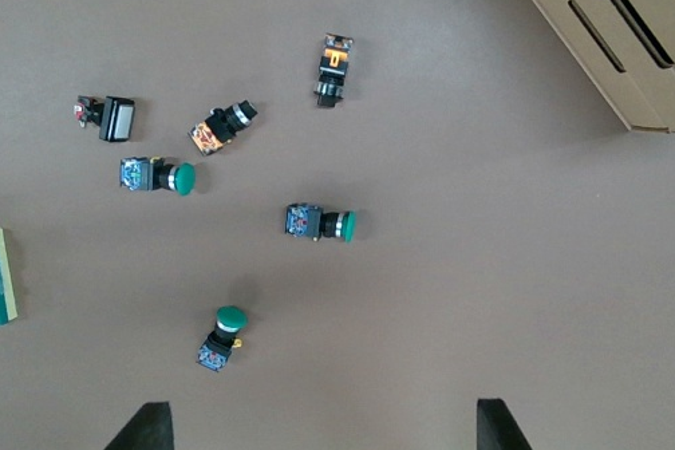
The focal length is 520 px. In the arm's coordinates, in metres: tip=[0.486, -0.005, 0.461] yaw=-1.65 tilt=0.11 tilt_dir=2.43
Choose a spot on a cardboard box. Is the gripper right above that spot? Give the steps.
Cardboard box: pixel (670, 56)
Spot straight below the gripper: (370, 192)
Gap right in the picture ≈ 0.245 m
Gap up in the picture ≈ 0.133 m
Picture right, in the arm's axes = (cos(yaw), sin(yaw)) = (cos(-1.65), sin(-1.65)) = (-0.079, -0.997)
Picture up, in the arm's axes = (-sin(yaw), cos(yaw)) = (0.997, -0.079)
Move = gap right * picture right + gap up * picture up = 0.245 * (-0.079, -0.997) + 0.133 * (0.997, -0.079) = (0.113, -0.255) m
Target = tip + move = (0.486, -0.005) + (0.113, -0.255) = (0.599, -0.260) m
Length of the move = sqrt(0.113^2 + (-0.255)^2) = 0.279 m
Lined up (within 0.02 m)? 0.279 >= 0.02, so no
